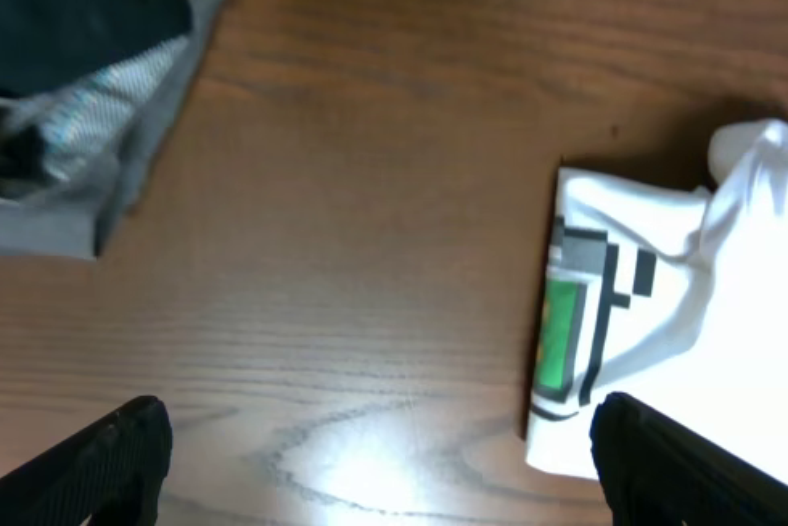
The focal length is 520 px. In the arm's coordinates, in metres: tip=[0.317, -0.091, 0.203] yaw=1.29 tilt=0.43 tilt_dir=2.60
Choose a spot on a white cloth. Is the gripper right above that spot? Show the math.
White cloth: at (750, 333)
Where the gripper would land: (339, 276)
Gap right in the image ≈ 0.212 m
Gap up in the image ≈ -0.023 m
Image right, in the arm's axes = (cos(yaw), sin(yaw)) = (cos(1.29), sin(1.29)) = (0.277, 0.961)
Image up, in the arm's axes = (-sin(yaw), cos(yaw)) = (-0.961, 0.277)
Move = gap right * image right + gap up * image up = 0.212 * (0.277, 0.961) + (-0.023) * (-0.961, 0.277) = (0.081, 0.197) m
Goal = tip + move = (0.317, -0.091) + (0.081, 0.197) = (0.398, 0.106) m
Distance to move = sqrt(0.081^2 + 0.197^2) = 0.213 m
Lined up (within 0.02 m)? 0.213 >= 0.02, so no
